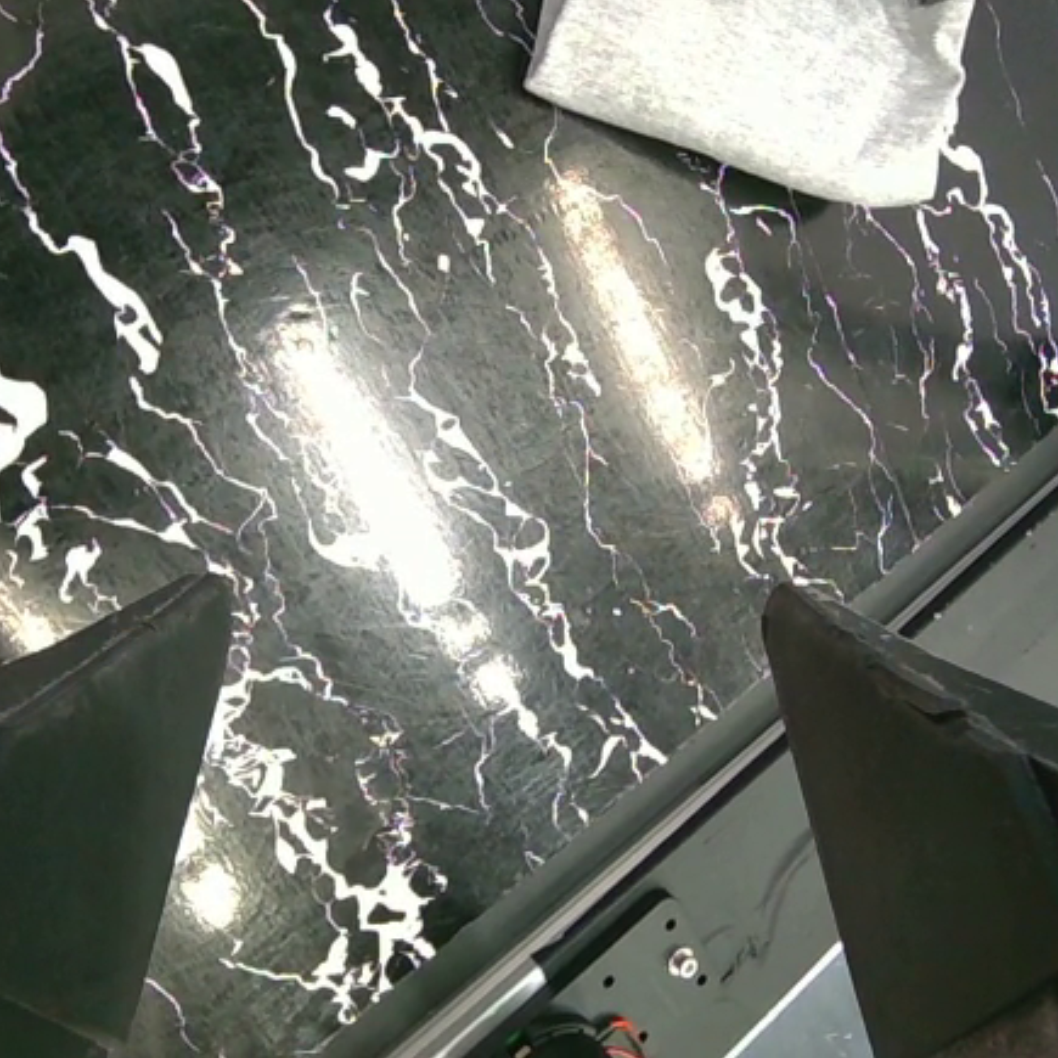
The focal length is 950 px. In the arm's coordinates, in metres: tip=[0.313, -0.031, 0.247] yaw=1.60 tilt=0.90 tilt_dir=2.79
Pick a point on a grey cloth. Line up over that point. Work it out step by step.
Grey cloth: pixel (740, 27)
Going straight down, the gripper lands at: (238, 505)
Gap right in the picture: about 0.213 m
Gap up in the picture: about 0.212 m
Picture right, in the arm's axes = (cos(yaw), sin(yaw)) = (cos(1.60), sin(1.60)) = (-0.029, 1.000)
Picture up, in the arm's axes = (-sin(yaw), cos(yaw)) = (-1.000, -0.029)
Move = gap right * picture right + gap up * picture up = 0.213 * (-0.029, 1.000) + 0.212 * (-1.000, -0.029) = (-0.218, 0.207) m
New position = tip + move = (0.313, -0.031) + (-0.218, 0.207) = (0.095, 0.176) m
Length of the move = sqrt((-0.218)^2 + 0.207^2) = 0.301 m
Lined up to begin with (within 0.02 m)? 0.301 >= 0.02, so no
